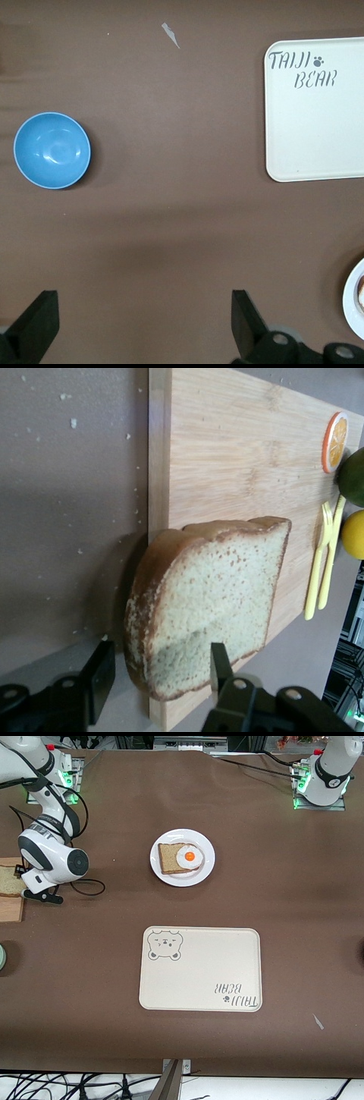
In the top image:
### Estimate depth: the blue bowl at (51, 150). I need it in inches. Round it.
22 inches

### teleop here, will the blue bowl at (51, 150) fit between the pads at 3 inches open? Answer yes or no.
no

